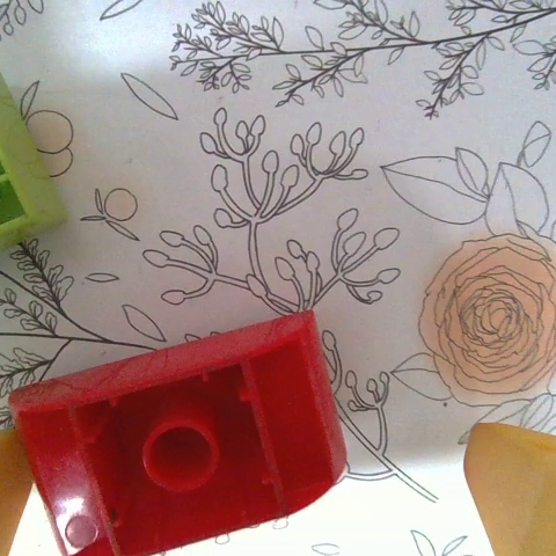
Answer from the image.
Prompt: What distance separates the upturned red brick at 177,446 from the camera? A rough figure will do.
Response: ~82 mm

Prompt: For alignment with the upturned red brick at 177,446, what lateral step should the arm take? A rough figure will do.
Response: 13 mm left

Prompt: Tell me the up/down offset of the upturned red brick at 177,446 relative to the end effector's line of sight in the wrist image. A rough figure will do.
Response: 9 mm up

